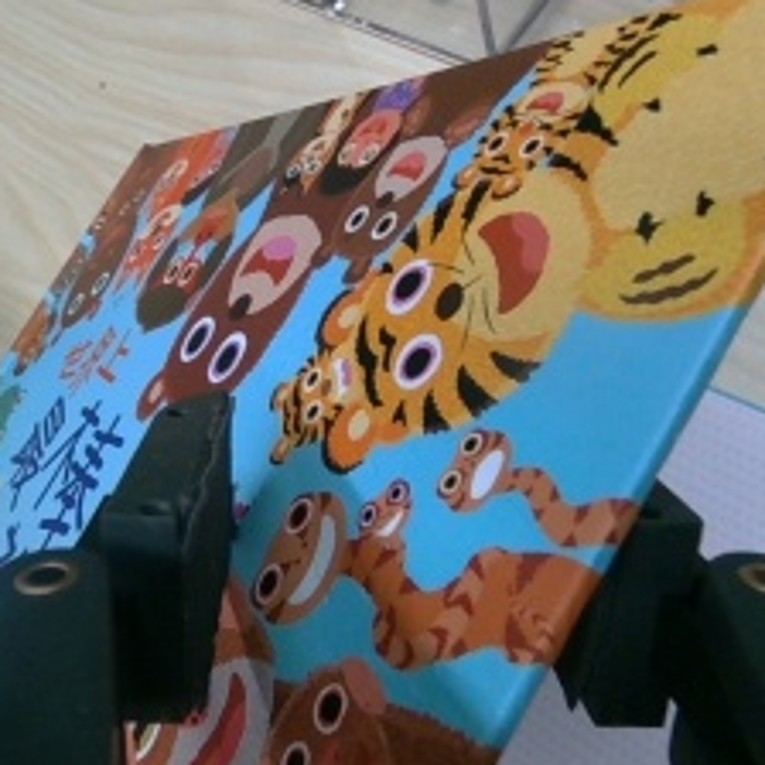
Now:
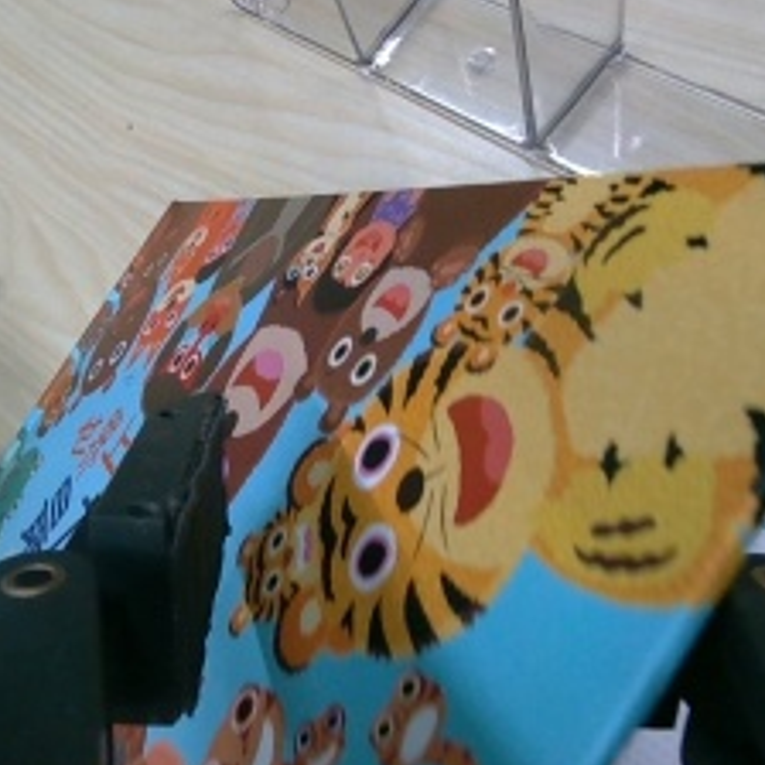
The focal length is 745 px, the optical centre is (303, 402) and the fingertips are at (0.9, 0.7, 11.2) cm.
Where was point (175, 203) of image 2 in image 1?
[147, 147]
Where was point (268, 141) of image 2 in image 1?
[236, 86]
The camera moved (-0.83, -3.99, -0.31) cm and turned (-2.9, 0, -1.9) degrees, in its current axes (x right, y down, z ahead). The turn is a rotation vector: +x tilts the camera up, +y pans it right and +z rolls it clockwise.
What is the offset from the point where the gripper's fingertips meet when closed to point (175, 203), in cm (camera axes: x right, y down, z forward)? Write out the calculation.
Same point in image 1: (147, 147)
Lens distortion: small
Without the rotation = (147, 147) rotated by (2.9, 0, 1.9) degrees = (153, 99)
Parallax in y = 99 - 203 = -104 px
Pixels from centre = 99 - 402 = -303 px
Depth = (focal length * move down - pixels from centre * move ahead) / parallax = (745 * (-3.99) - (-303) * (-0.31)) / (-104) = (-2972.55 - 93.93) / (-104) = -3066.48 / (-104) = 29.5 cm
Right of the camera = (x - centre x) * depth / focal length = (175 - 303) * 29.5 / 745 = -5.1 cm
Down from the camera = (y - centre y) * depth / focal length = (203 - 402) * 29.5 / 745 = -7.9 cm
From the fingertips = (right, down, depth) - fingertips = (-5.1, -7.9, 29.5) - (0.9, 0.7, 11.2) = (-6.0, -8.6, 18.3) cm
Would closing now pinch that exact spot? no
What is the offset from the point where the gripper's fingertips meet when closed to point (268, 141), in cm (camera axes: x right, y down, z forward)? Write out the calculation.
Same point in image 1: (236, 86)
Lens distortion: small
Without the rotation = (236, 86) rotated by (2.9, 0, 1.9) degrees = (246, 38)
Parallax in y = 38 - 141 = -103 px
Pixels from centre = 38 - 402 = -364 px
Depth = (focal length * move down - pixels from centre * move ahead) / parallax = (745 * (-3.99) - (-364) * (-0.31)) / (-103) = (-2972.55 - 112.84) / (-103) = -3085.39 / (-103) = 30.0 cm
Right of the camera = (x - centre x) * depth / focal length = (268 - 303) * 30.0 / 745 = -1.4 cm
Down from the camera = (y - centre y) * depth / focal length = (141 - 402) * 30.0 / 745 = -10.5 cm
From the fingertips = (right, down, depth) - fingertips = (-1.4, -10.5, 30.0) - (0.9, 0.7, 11.2) = (-2.3, -11.2, 18.8) cm
Would closing now pinch that exact spot? no
